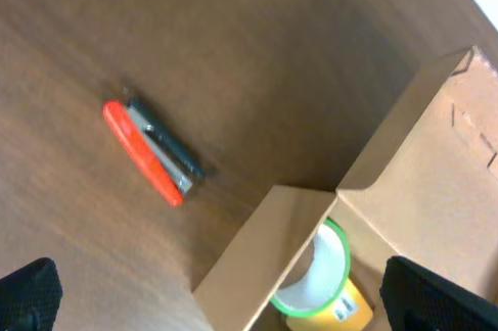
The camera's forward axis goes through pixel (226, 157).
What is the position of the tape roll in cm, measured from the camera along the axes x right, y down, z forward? (7.1, 13.4, 31.1)
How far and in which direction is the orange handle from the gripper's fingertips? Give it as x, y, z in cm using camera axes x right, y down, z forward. (-8.8, -6.6, 17.6)
